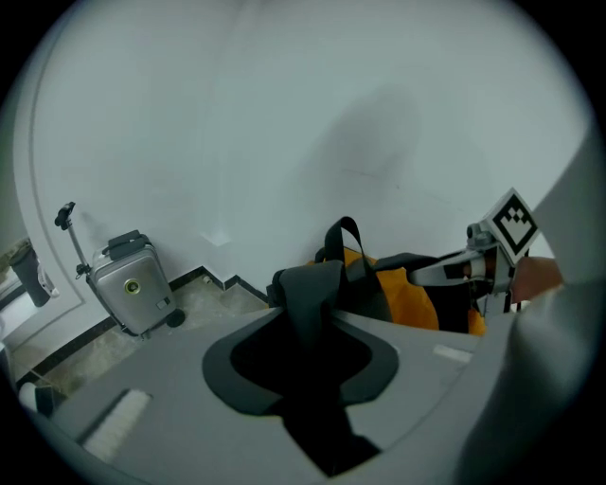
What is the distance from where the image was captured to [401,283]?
37.0 centimetres

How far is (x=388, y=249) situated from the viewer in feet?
1.670

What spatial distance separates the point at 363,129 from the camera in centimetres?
40.2

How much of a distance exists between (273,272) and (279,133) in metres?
0.734

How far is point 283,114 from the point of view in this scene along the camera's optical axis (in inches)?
19.21

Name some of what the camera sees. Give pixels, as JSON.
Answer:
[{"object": "dark grey shoulder strap", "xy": [308, 289]}]

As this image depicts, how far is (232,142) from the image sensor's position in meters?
0.638

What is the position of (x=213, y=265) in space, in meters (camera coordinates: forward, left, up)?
(0.967, 0.671, -0.183)

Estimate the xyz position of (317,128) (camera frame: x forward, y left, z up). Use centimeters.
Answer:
(46.3, -5.8, 43.5)

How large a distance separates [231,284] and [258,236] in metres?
0.553

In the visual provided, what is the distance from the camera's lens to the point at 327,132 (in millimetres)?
455

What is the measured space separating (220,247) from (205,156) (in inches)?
23.63

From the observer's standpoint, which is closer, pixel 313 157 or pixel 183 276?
pixel 313 157

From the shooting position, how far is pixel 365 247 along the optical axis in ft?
1.802

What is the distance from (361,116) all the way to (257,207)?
617mm

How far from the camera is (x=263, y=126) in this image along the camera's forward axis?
54.2 cm

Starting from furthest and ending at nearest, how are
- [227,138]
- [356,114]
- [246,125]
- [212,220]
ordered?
[212,220]
[227,138]
[246,125]
[356,114]

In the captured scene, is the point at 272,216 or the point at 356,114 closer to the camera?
the point at 356,114
